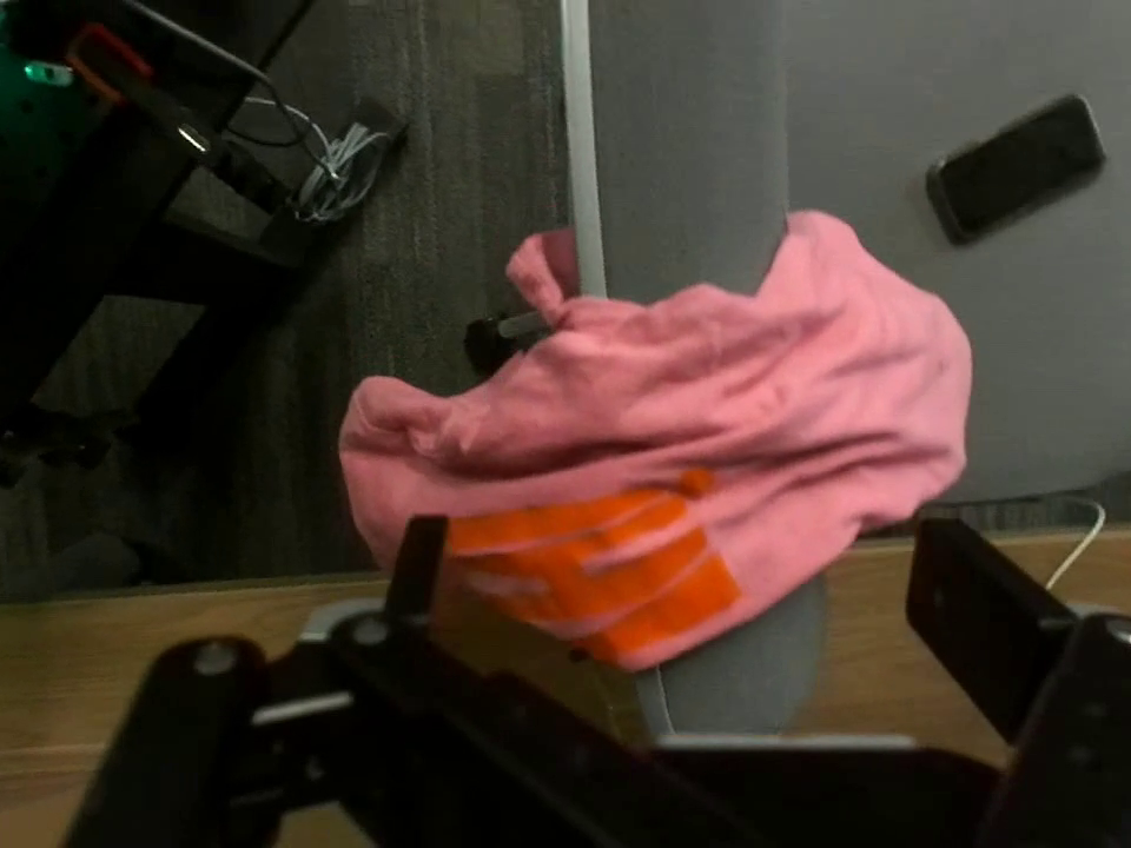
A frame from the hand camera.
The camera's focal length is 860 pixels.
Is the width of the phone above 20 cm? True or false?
False.

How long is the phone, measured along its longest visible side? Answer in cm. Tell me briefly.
It measures roughly 16.0 cm.

